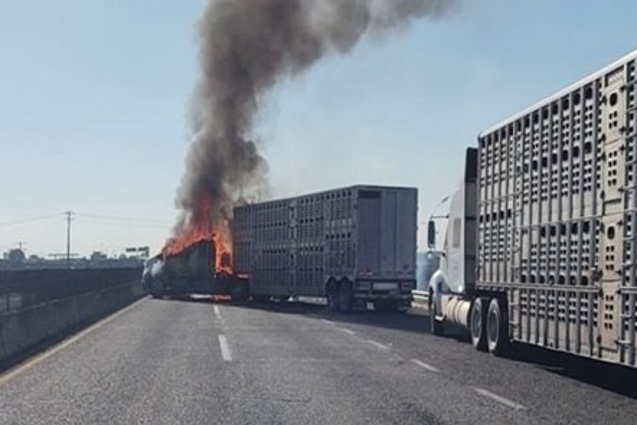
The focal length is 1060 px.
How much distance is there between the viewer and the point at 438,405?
12.0 m

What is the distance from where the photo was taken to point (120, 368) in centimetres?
1611

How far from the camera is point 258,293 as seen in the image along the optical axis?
43.1 meters

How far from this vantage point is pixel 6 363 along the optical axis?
17056 millimetres

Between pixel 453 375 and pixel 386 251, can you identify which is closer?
pixel 453 375

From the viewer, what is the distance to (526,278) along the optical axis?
16.2m

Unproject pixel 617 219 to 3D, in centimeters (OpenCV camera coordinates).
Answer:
(354, 9, 1278)

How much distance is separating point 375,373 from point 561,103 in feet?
15.3

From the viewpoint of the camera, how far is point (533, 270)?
15882mm

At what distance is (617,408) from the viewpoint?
12.0 meters

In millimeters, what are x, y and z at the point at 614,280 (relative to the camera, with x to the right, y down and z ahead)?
(3509, 810, 12751)

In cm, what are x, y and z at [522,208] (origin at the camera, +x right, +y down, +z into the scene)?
(314, -6, 1659)

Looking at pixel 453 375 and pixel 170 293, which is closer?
pixel 453 375

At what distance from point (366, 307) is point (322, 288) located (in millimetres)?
1894

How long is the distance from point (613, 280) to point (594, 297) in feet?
2.00

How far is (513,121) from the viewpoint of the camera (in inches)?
685

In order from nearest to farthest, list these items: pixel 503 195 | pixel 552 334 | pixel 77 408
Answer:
pixel 77 408 → pixel 552 334 → pixel 503 195

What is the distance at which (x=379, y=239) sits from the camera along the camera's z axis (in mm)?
34158

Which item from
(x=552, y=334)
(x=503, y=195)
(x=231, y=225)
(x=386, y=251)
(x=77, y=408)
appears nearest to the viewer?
(x=77, y=408)

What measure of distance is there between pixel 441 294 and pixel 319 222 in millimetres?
14570

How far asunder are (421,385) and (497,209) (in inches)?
188

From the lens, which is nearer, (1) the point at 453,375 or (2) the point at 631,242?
(2) the point at 631,242

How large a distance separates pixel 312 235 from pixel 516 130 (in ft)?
67.6
